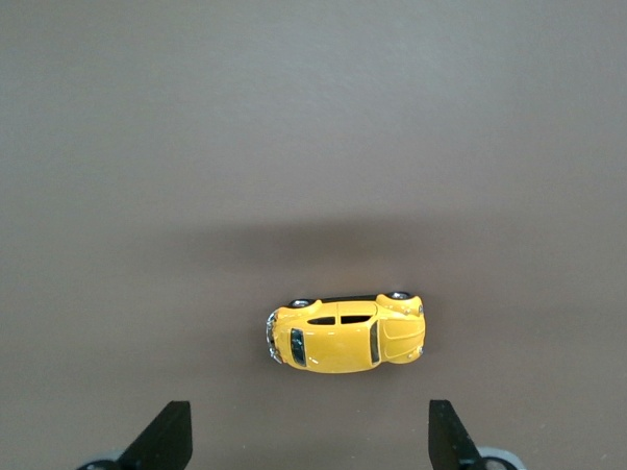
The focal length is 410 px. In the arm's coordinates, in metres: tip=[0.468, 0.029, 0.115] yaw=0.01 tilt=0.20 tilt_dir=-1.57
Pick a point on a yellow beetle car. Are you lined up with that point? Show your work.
Yellow beetle car: pixel (336, 334)
Going straight down, the gripper lands at: (321, 292)
Gap right in the picture ≈ 0.010 m
Gap up in the picture ≈ -0.014 m
Picture right, in the arm's axes = (cos(yaw), sin(yaw)) = (cos(0.01), sin(0.01)) = (1.000, 0.010)
Picture up, in the arm's axes = (-sin(yaw), cos(yaw)) = (-0.010, 1.000)
Move = gap right × picture right + gap up × picture up = 0.010 × (1.000, 0.010) + (-0.014) × (-0.010, 1.000) = (0.010, -0.014) m
Target = tip + move = (0.468, 0.029) + (0.010, -0.014) = (0.478, 0.015) m
Distance to move = √(0.010² + (-0.014)²) = 0.017 m
Lined up (within 0.02 m)? 0.017 < 0.02, so yes
